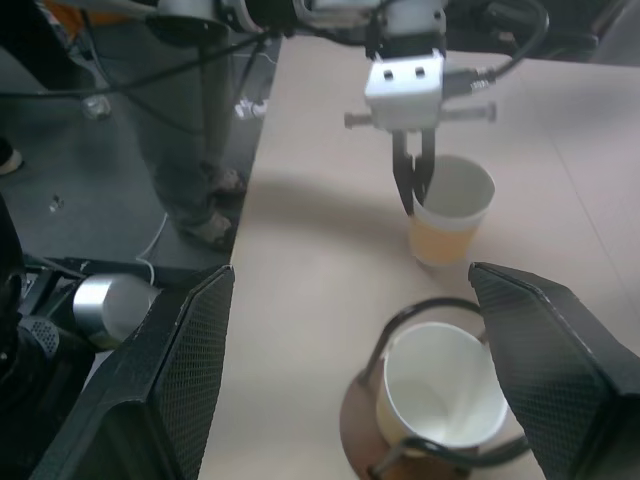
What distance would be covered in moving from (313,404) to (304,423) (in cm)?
1.5

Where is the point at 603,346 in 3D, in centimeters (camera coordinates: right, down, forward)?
(4.7, 1.7, 6.4)

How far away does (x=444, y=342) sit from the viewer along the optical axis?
0.838 ft

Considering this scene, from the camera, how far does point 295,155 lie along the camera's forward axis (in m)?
0.471

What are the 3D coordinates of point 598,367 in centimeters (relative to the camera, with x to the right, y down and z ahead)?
(4.4, 1.9, 6.1)

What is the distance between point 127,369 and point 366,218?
1.209 feet

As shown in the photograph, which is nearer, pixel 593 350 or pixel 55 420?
pixel 593 350

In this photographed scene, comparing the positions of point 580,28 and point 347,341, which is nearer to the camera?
point 347,341

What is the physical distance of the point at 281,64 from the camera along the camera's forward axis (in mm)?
577

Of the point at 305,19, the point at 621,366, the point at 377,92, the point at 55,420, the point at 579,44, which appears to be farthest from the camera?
the point at 579,44

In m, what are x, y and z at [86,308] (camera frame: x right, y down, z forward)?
(-0.254, 0.073, 0.439)

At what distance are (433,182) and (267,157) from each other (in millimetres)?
201

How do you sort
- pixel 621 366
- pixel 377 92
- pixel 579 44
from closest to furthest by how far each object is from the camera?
pixel 621 366
pixel 377 92
pixel 579 44

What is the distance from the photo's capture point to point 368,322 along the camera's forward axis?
1.149 feet

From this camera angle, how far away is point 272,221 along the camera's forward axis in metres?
0.412

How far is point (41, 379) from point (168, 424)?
0.390 m

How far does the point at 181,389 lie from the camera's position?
6.7cm

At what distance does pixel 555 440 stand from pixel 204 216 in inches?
52.45

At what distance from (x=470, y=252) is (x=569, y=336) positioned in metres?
0.348

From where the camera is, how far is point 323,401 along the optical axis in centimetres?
30.9

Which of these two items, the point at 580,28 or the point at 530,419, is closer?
the point at 530,419

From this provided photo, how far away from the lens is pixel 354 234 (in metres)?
0.406

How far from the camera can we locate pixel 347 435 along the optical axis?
292 mm
